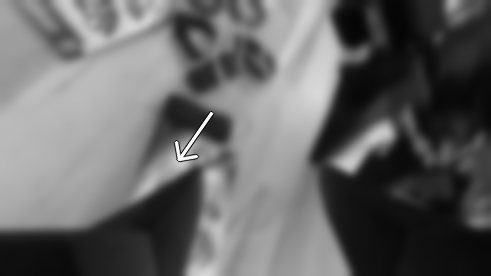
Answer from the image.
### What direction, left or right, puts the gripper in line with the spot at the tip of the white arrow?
That's left.

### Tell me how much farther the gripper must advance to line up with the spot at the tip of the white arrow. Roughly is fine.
Something like 6 centimeters.

